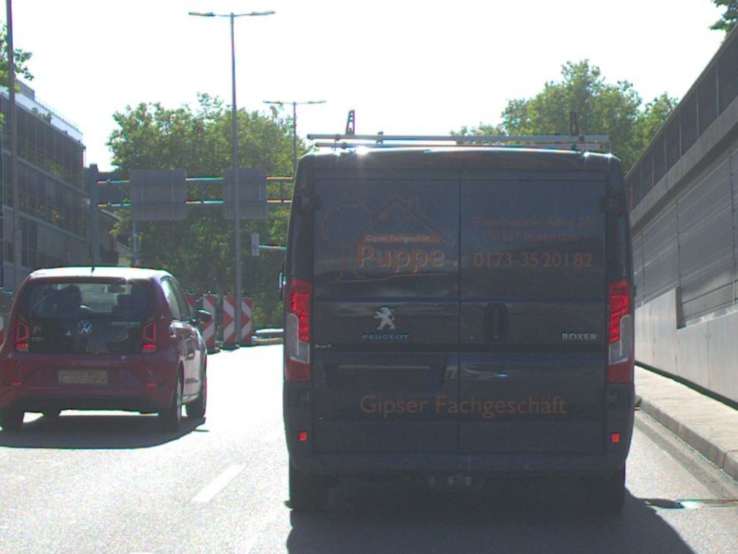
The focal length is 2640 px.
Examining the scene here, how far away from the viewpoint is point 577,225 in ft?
47.8

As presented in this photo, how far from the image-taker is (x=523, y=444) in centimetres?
1463

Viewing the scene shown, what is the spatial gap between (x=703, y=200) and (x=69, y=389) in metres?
10.0

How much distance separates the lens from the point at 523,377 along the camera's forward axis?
47.9ft

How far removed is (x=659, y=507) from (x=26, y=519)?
12.9ft

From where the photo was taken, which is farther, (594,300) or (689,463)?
(689,463)

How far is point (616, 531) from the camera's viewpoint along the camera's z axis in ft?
49.8

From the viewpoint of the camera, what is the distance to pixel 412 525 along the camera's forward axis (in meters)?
15.5

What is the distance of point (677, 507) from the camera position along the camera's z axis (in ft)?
54.2

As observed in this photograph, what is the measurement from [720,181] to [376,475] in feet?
47.8

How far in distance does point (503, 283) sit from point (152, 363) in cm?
864

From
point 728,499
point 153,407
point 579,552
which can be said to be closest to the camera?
point 579,552

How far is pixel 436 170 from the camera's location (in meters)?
14.6

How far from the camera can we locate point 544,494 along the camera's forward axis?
15.3 metres

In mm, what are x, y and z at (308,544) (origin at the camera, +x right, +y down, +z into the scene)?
(-332, 1443, 14369)

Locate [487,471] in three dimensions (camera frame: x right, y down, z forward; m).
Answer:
(0.66, 1.07, 14.56)

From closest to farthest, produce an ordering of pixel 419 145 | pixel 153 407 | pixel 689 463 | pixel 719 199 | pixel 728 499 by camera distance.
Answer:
pixel 419 145 → pixel 728 499 → pixel 689 463 → pixel 153 407 → pixel 719 199

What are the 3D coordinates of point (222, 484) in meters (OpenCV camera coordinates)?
(-1.02, 1.43, 18.38)

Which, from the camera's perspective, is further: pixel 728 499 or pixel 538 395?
pixel 728 499

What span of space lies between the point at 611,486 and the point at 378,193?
2071 millimetres

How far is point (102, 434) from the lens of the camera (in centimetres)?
2369

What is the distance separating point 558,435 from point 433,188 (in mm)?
1525

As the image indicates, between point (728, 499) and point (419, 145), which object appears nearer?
point (419, 145)
